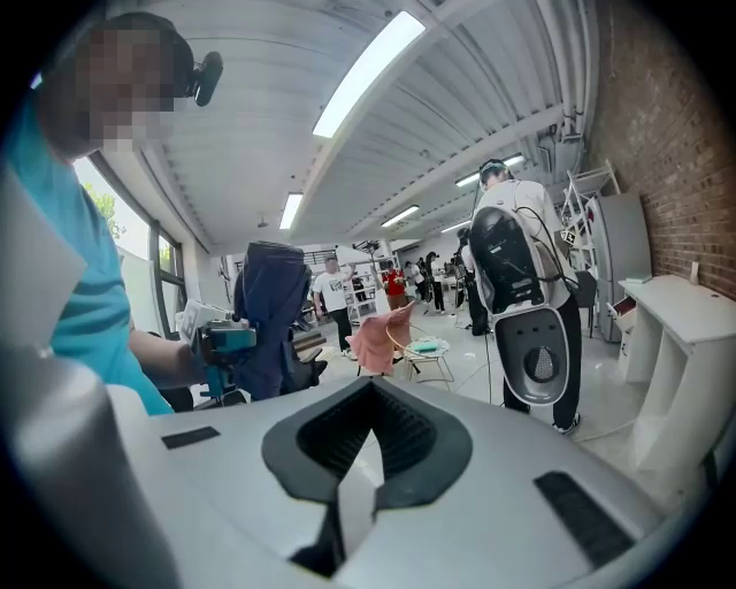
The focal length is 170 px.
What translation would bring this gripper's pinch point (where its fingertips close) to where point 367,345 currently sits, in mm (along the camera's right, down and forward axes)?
(-67, 425, 1481)

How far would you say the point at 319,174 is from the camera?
1916 millimetres

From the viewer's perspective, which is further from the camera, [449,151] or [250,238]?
[250,238]

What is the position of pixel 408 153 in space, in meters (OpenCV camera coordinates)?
(0.489, -2.071, 2.136)

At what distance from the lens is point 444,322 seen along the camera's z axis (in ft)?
11.325

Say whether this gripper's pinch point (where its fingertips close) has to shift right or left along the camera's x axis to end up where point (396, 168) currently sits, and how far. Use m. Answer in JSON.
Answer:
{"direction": "right", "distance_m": 0.344}

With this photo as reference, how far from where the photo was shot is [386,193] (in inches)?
129.44

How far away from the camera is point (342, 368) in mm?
2408

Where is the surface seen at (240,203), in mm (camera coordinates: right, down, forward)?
(-2162, -1471, 2211)

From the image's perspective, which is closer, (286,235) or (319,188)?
(319,188)

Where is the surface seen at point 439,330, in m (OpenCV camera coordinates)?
(1.178, 0.664, 3.054)

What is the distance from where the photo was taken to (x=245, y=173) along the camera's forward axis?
1.669m

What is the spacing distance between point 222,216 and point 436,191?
4.239 meters

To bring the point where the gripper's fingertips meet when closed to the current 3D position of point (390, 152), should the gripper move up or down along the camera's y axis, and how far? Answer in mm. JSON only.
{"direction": "up", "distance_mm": 2053}

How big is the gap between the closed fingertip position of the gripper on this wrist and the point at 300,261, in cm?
19.4

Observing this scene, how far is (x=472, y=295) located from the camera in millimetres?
2377

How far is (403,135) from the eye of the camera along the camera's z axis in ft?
5.719

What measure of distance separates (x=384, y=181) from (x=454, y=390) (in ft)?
10.790

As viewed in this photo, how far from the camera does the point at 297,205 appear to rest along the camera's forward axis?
227.0cm

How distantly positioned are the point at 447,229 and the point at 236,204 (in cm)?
497.8

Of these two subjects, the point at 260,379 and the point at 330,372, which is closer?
the point at 260,379

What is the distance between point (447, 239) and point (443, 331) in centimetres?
296.1

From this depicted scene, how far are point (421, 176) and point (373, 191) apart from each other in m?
0.954

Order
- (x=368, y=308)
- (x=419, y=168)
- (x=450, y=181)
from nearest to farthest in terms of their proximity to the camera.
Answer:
1. (x=419, y=168)
2. (x=450, y=181)
3. (x=368, y=308)

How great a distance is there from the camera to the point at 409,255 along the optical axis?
496.7cm

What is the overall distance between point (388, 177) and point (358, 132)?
119.8 centimetres

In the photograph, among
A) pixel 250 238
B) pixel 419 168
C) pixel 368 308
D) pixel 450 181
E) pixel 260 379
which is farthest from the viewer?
pixel 368 308
